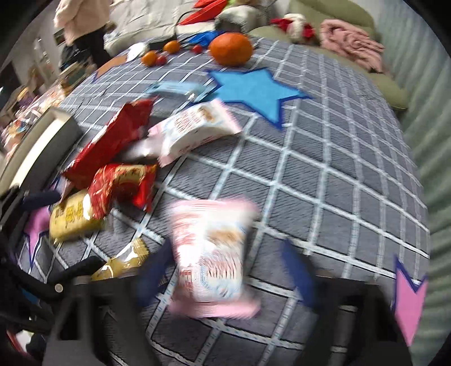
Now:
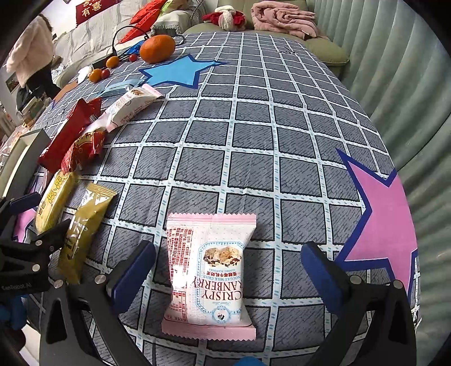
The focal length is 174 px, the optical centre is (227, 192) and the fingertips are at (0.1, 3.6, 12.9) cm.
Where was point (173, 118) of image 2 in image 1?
[251, 173]
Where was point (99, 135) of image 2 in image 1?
[150, 175]
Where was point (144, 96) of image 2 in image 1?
[216, 126]
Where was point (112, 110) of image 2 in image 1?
[170, 131]
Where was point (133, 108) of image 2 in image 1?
[199, 138]
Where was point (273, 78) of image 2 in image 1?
[360, 140]
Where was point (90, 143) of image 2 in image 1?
[136, 186]
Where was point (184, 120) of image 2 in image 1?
[266, 185]
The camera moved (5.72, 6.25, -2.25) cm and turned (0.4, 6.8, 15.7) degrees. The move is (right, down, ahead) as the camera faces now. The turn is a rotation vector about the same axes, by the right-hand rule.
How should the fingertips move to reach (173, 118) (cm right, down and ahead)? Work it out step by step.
Match in image 1: (251, 173)
Lens distortion: too large to triangulate
Estimated depth ~ 16.9 cm
Right of the camera ~ -5.9 cm
Down from the camera ~ -8.0 cm
Offset = (right, down, depth) - fingertips = (-5.9, -8.0, 16.9) - (0.1, 3.6, 12.9) = (-6.0, -11.6, 4.0) cm
Between the fingers? no
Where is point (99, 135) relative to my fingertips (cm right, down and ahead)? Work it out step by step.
Match in image 1: (150, 175)
Lens distortion: too large to triangulate
Estimated depth ~ 13.5 cm
Right of the camera ~ -13.0 cm
Down from the camera ~ -5.8 cm
Offset = (right, down, depth) - fingertips = (-13.0, -5.8, 13.5) - (0.1, 3.6, 12.9) = (-13.1, -9.4, 0.6) cm
Between the fingers? no
